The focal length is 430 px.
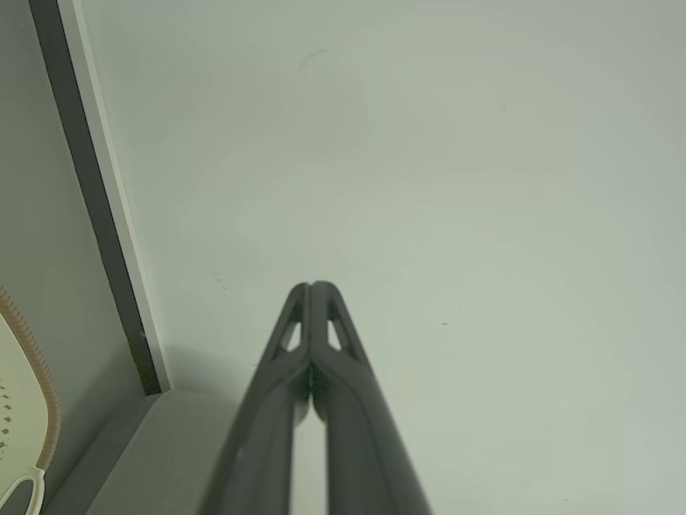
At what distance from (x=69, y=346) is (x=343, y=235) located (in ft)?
1.614

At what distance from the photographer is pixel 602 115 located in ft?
1.583

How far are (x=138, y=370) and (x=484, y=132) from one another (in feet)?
2.519

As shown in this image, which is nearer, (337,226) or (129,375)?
(337,226)

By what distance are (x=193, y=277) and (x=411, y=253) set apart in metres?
0.393

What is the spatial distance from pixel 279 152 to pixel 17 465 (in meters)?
0.493

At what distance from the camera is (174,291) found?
77.3 centimetres

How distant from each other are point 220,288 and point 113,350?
264 millimetres

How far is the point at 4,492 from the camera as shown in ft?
1.251

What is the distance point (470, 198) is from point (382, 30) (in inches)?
8.87

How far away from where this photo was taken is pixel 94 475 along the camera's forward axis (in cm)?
58.2

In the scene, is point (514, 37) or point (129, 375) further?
point (129, 375)

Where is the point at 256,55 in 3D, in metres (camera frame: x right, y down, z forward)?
(-0.110, -0.254, 0.547)

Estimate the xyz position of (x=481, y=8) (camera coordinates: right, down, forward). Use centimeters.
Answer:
(14.6, -26.4, 47.9)

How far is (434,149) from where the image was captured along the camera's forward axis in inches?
21.55

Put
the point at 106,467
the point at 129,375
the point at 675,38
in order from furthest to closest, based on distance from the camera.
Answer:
the point at 129,375 > the point at 106,467 > the point at 675,38

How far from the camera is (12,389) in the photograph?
17.03 inches

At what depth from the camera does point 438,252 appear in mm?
592

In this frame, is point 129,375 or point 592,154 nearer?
point 592,154

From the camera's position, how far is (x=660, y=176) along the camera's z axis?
499 mm

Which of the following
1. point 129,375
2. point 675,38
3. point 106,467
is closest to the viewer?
point 675,38

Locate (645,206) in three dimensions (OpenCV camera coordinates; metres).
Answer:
(0.345, -0.058, 0.517)

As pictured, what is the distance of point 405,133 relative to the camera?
1.803 ft
